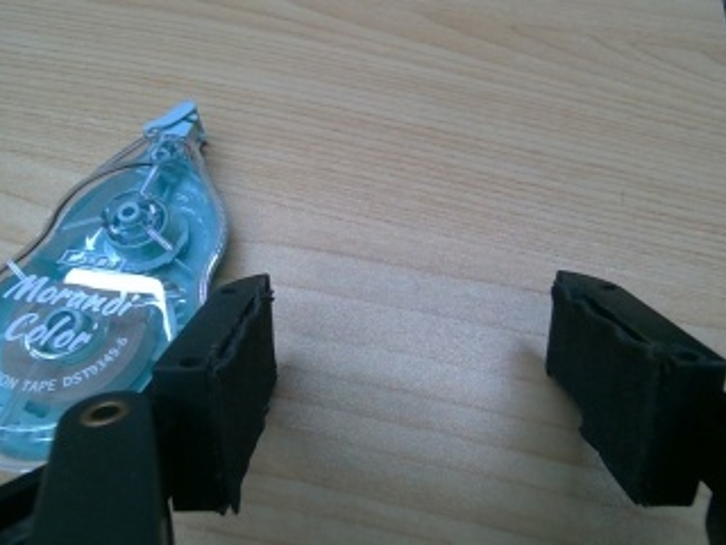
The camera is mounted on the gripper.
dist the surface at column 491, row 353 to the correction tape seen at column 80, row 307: 87 mm
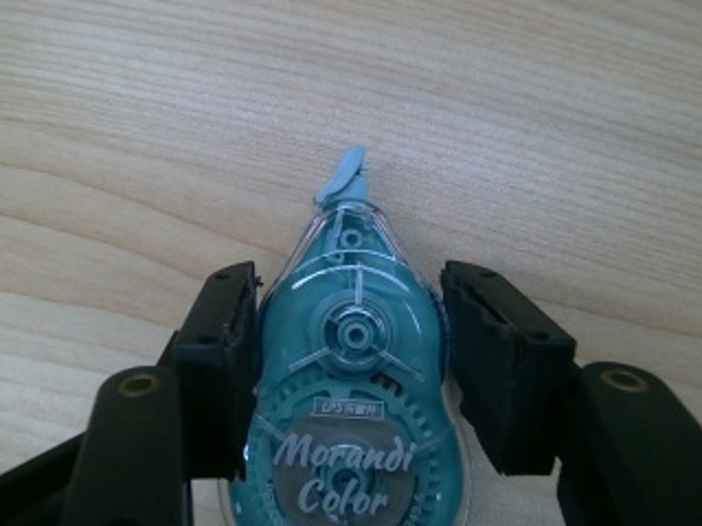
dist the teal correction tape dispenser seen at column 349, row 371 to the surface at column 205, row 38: 103 mm
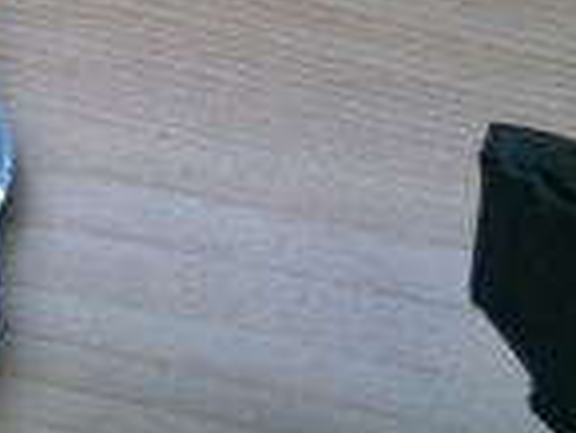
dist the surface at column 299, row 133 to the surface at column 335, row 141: 7 mm
